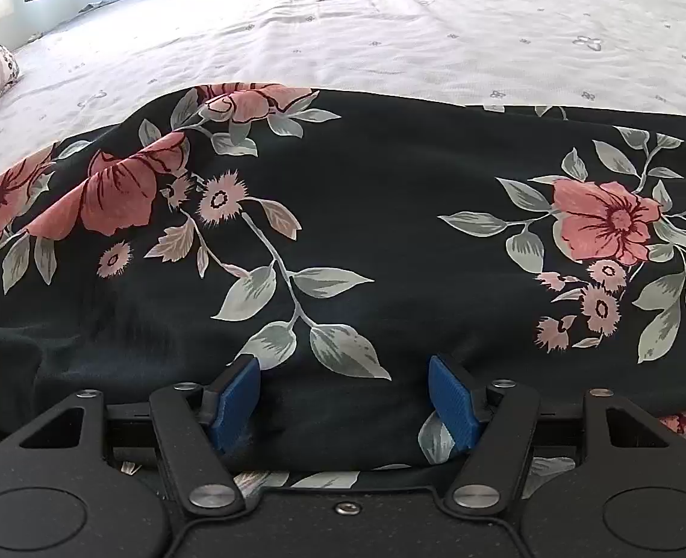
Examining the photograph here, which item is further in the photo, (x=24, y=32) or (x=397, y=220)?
(x=24, y=32)

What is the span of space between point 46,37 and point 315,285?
1.45 meters

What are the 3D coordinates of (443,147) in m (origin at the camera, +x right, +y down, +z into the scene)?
(0.054, -0.070, 0.231)

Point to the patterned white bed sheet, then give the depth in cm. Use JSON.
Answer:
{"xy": [410, 28], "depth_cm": 45.2}

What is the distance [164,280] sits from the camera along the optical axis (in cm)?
19.5

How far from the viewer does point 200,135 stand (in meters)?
0.23

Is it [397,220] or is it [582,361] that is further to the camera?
[397,220]

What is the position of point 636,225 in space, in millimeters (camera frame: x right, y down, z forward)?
(146, -25, 188)

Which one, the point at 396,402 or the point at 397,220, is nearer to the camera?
the point at 396,402

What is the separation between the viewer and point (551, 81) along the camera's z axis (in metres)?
0.33

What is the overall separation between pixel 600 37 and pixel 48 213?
58.7 centimetres

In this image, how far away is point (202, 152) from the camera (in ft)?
0.75

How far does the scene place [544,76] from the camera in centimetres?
33.7

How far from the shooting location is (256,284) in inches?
7.54

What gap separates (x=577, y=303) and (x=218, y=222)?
166 mm

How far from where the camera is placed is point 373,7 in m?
0.55

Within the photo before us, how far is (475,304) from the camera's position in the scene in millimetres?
171

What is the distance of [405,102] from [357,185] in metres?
0.07
